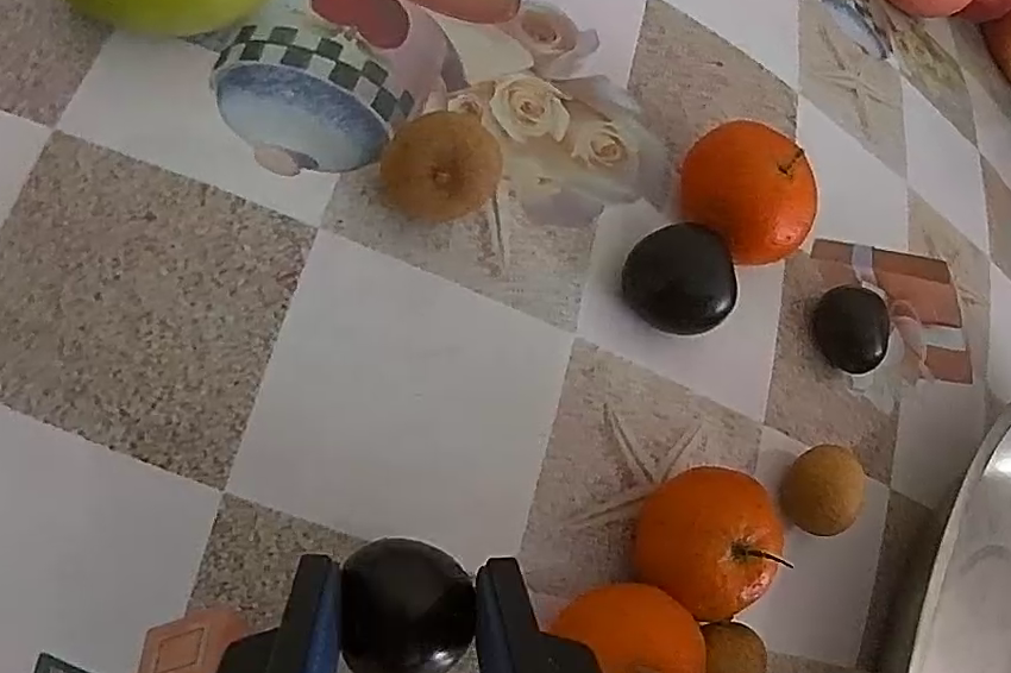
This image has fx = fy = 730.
Depth of the small brown fruit located at <443, 161> from the viewer? (Unit: metres) Number only.
0.151

Depth of the orange located at <746, 182> from the viewer? (Unit: metres) Number only.
0.167

Depth of the metal bowl from the viewer? (Unit: metres) Number only.
0.222

How wide should I open the fingers to get around the small brown fruit located at <443, 161>? (Unit: metres) Number only.
0.027

Compute the norm of the vector from the orange located at <746, 182> to the metal bowl located at <1004, 645>. (Unit: metres) Number only.
0.247

